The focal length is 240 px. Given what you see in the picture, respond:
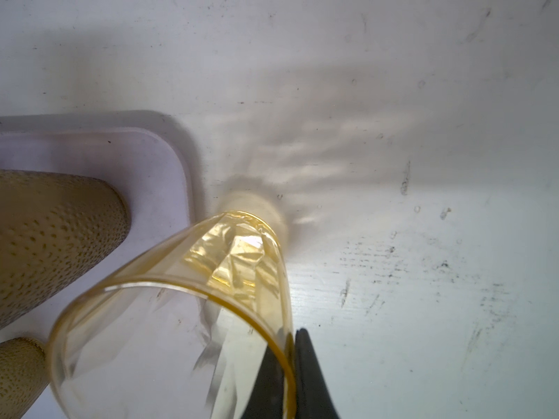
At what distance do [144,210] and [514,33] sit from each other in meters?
0.254

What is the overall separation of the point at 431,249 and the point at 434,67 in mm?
107

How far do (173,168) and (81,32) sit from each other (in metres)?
0.101

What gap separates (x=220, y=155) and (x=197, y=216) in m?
0.045

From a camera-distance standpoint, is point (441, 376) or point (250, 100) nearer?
point (250, 100)

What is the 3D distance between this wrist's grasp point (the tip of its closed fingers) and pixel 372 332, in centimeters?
11.0

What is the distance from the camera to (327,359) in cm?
18.4

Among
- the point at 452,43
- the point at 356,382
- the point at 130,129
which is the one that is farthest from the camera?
the point at 356,382

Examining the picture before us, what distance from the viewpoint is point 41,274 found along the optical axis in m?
0.116

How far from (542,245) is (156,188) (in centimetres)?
26.1

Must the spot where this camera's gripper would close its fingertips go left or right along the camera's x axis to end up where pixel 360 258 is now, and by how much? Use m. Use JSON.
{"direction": "right", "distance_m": 0.054}

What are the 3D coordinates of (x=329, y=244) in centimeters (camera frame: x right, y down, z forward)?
(3.6, 2.3, 16.5)

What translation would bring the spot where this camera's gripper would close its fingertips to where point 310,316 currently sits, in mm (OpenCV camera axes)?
(21, 26, 84)

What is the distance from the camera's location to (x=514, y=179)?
139 mm

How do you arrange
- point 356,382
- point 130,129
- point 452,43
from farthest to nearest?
point 356,382
point 130,129
point 452,43

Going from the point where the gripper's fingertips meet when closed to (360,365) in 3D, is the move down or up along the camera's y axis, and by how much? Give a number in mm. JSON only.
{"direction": "down", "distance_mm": 64}

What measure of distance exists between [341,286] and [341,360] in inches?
2.30

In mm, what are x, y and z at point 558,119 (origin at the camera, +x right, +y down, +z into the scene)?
(163, -49, 129)

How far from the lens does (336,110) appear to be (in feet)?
0.480

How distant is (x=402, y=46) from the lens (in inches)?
5.28

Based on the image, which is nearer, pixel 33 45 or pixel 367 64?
pixel 367 64

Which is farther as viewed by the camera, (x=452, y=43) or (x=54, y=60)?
(x=54, y=60)

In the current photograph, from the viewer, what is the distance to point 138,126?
0.543 feet

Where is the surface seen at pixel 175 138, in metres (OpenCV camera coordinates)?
(-0.071, -0.046, 0.164)

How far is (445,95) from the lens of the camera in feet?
0.445

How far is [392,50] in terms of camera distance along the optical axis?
13.5cm

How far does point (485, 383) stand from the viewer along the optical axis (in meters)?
0.170
